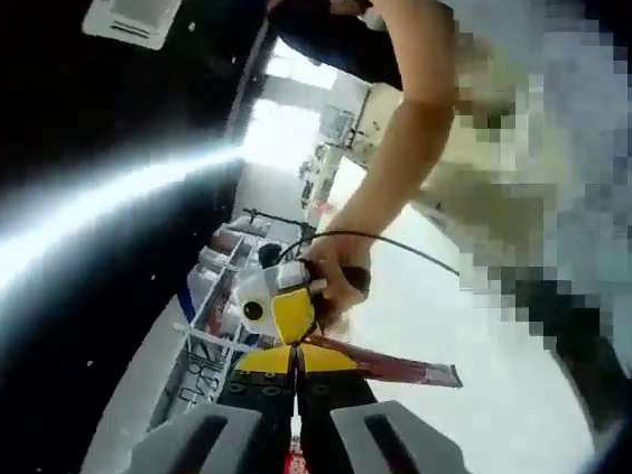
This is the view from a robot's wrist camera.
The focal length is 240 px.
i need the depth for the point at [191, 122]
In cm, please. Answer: I'd say 268.2 cm.
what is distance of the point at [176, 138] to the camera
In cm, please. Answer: 248.0 cm from the camera.
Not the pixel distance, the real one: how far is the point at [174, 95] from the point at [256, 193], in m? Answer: My estimate is 3.299 m.
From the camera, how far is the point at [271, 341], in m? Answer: Looks like 2.915 m.
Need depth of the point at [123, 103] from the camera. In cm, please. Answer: 130.4 cm.
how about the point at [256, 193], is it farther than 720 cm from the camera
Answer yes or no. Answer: no
